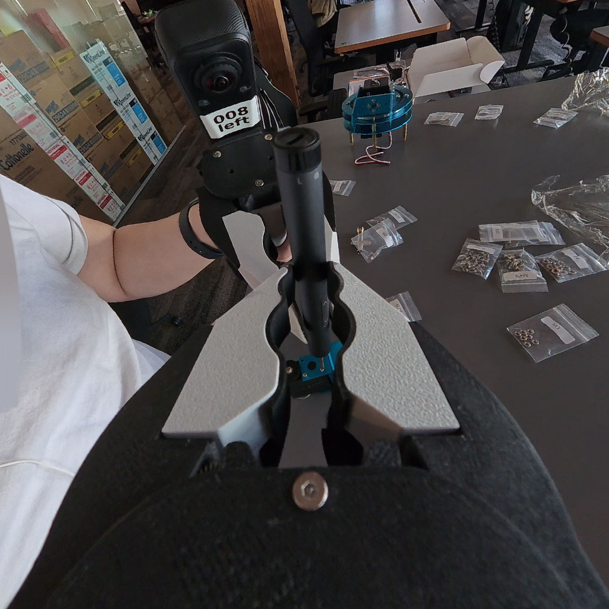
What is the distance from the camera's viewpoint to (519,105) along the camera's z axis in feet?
1.64

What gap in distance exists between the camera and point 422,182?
0.44m

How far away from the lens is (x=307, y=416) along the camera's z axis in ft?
0.92

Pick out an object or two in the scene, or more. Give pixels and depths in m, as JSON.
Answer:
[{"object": "dark table", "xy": [543, 420], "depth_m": 0.235}, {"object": "dark screwdriver", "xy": [302, 245], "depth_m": 0.121}]

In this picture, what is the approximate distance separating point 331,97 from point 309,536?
6.194 feet

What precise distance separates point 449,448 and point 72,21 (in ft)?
12.61

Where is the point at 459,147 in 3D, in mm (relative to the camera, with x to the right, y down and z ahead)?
(267, -270, 469)

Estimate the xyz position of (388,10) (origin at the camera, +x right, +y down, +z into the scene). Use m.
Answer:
(0.690, -2.390, 2.192)

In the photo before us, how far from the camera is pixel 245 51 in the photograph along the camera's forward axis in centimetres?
14.2

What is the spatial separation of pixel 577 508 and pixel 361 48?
257.6cm

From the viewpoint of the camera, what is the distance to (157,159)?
3.24 meters

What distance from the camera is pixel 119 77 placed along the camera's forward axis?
9.152ft

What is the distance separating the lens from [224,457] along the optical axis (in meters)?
0.06

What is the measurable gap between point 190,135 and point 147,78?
657 millimetres

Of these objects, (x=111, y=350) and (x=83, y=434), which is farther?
(x=111, y=350)

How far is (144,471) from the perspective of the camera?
60 mm

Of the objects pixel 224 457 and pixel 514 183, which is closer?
pixel 224 457

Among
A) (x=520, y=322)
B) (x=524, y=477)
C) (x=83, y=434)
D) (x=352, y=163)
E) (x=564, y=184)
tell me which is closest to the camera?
(x=524, y=477)
